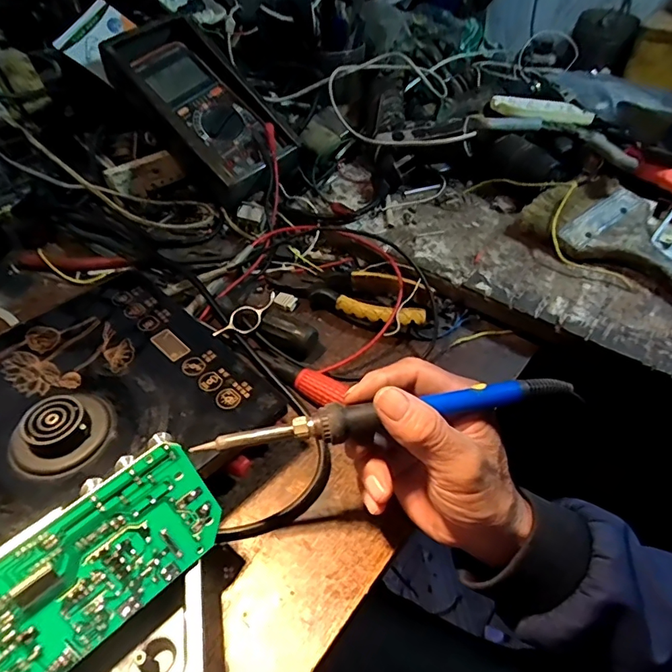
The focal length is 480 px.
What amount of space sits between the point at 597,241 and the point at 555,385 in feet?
0.734

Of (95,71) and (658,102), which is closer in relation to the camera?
(95,71)

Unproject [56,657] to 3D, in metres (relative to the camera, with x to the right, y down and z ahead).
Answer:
(-0.132, 0.152, 0.225)

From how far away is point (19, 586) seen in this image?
21.5 cm

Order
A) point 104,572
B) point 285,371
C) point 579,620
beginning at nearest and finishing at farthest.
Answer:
point 104,572 < point 579,620 < point 285,371

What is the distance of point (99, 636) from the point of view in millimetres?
234

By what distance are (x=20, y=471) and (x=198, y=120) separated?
385 mm

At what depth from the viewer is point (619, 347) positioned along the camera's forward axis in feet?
1.226

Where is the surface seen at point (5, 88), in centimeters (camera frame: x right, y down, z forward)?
(-32.6, -24.4, 46.9)

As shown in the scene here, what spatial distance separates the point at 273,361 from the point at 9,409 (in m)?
0.178

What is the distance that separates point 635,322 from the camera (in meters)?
0.390

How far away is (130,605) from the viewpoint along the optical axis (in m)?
0.243

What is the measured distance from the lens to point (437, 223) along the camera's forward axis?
19.09 inches

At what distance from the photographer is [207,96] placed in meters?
0.513

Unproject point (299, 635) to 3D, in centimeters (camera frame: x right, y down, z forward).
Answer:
(-2.1, 17.0, 27.0)

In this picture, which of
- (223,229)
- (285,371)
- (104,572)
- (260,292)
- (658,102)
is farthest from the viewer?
(658,102)

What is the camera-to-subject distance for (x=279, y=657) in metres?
0.263

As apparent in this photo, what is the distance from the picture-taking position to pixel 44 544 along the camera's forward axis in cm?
22.0

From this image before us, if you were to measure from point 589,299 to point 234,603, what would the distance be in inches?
14.17

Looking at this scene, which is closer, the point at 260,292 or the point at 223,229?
the point at 260,292

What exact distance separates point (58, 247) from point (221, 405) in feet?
1.023

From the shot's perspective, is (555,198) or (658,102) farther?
(658,102)

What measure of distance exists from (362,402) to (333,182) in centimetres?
34.4
